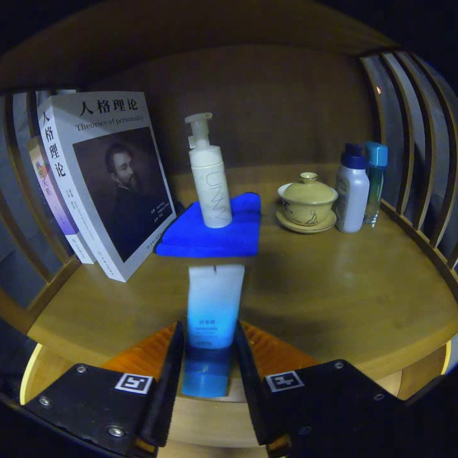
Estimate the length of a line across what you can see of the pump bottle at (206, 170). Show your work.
Real span: about 4.2 cm
Edges: (192, 174), (224, 167)
Apparent span = sqrt((224 - 192)^2 + (174 - 167)^2) = 33 px
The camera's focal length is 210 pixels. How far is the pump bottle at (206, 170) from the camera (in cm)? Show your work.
Depth = focal length * real span / apparent span = 210 * 4.2 / 33 = 26.7 cm
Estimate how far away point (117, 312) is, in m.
0.20
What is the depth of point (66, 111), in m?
0.13
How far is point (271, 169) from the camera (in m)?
0.33
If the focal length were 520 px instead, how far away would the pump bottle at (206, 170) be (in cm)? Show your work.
Depth = focal length * real span / apparent span = 520 * 4.2 / 33 = 66.2 cm
